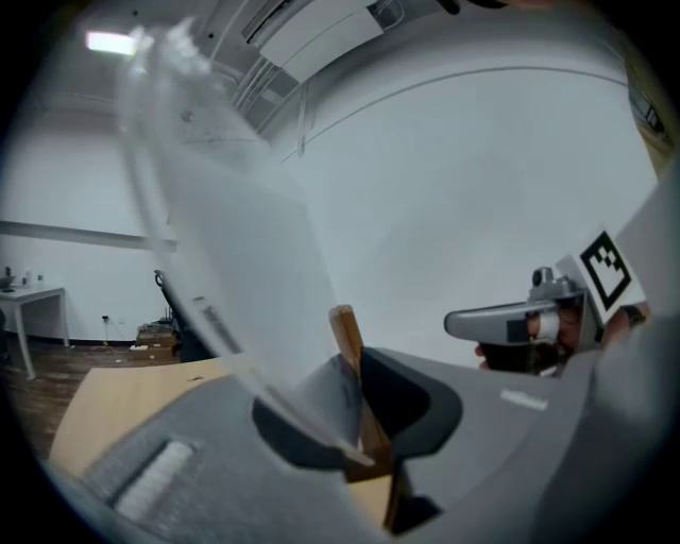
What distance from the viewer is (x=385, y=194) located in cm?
63.5

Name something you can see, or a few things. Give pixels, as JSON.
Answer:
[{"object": "clear sheet", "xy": [230, 245]}]

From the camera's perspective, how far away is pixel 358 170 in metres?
0.73

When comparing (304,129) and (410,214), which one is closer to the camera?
(410,214)

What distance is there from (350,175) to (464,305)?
0.77 metres

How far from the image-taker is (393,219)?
60.8 centimetres

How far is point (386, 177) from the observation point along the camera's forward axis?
63.7cm

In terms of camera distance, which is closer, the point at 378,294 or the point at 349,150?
the point at 378,294

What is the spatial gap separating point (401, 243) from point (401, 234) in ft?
0.12

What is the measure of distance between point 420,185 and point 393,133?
347mm

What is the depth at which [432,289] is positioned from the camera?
504mm

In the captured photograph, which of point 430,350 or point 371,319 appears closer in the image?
point 430,350

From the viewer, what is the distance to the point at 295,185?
1.05 meters

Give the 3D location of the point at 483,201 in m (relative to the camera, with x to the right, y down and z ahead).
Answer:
(0.450, -0.229, 0.414)

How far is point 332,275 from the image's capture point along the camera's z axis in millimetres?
782

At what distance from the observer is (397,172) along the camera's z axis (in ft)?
1.98

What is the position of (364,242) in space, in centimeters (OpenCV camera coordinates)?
(7.3, -11.8, 68.0)

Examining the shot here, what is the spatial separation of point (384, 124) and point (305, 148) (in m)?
0.67
